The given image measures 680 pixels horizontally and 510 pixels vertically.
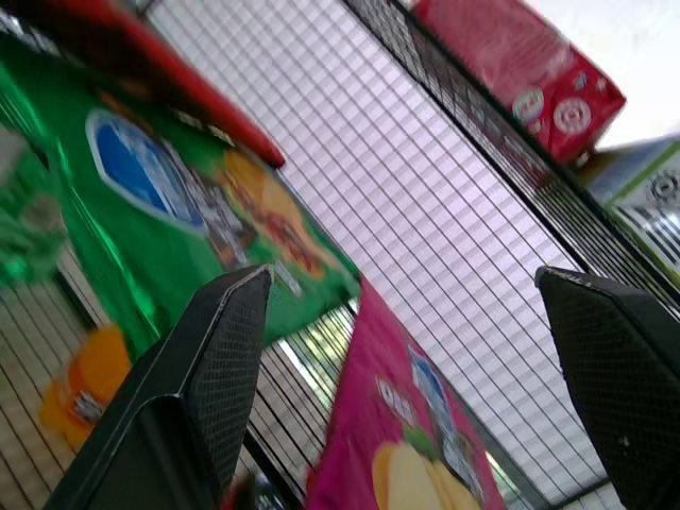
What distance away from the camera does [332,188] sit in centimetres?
83.5

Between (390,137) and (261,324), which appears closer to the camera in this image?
(261,324)

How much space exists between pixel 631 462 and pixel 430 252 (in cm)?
74.9

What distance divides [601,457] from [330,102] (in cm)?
83.0

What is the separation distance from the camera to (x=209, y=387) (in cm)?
6.6

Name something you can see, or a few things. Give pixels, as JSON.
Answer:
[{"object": "pink snack bag", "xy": [400, 425]}]

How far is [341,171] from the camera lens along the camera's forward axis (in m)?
0.832

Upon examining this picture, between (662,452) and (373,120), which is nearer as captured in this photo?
(662,452)

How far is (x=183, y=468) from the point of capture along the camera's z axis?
6.3 centimetres

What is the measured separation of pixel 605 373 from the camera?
0.244 ft

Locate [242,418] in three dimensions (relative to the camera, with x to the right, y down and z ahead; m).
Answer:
(-0.017, 0.032, 0.081)

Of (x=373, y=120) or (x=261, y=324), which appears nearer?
(x=261, y=324)

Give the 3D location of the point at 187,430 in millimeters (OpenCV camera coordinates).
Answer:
(-21, 26, 61)

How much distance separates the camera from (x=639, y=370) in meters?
0.066

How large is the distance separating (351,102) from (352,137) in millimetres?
70

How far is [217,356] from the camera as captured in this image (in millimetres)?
69

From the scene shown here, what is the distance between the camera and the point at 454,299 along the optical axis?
795 millimetres

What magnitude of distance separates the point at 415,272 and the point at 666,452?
0.754 metres
